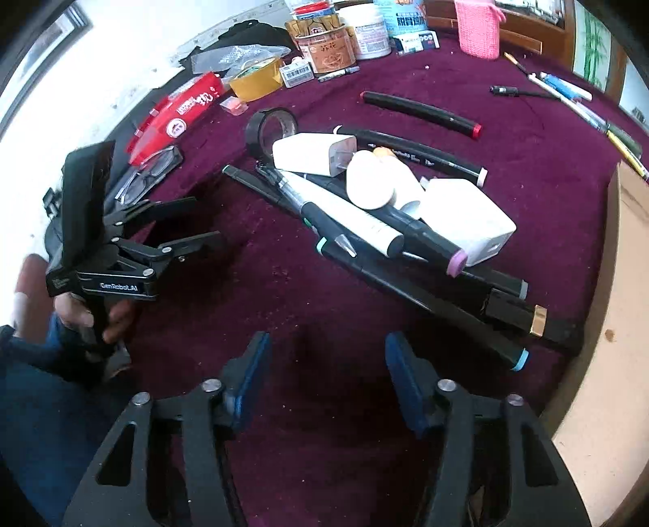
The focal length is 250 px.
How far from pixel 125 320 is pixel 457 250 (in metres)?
0.285

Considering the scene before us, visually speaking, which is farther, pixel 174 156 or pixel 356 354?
pixel 174 156

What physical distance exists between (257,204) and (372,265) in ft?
0.430

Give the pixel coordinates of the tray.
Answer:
[609,324]

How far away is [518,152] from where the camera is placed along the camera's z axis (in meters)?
0.159

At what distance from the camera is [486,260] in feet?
0.448

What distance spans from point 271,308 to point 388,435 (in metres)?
0.112

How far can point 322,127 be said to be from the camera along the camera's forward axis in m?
0.242

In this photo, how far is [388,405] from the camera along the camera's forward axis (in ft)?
0.399

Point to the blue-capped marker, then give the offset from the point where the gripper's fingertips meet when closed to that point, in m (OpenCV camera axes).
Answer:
(426,305), offset (0.054, -0.019, -0.002)

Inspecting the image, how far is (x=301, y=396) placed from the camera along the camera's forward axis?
0.138 metres

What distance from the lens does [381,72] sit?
0.901ft

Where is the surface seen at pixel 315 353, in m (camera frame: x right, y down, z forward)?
(-0.006, 0.048, 0.147)

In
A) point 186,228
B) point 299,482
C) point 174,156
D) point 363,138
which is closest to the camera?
point 299,482

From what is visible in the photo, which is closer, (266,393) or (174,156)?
(266,393)

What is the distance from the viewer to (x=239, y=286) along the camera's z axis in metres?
0.185

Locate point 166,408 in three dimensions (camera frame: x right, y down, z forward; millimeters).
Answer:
(-54, 46, 62)

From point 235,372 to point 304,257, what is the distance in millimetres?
108

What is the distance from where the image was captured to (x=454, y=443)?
4.9cm
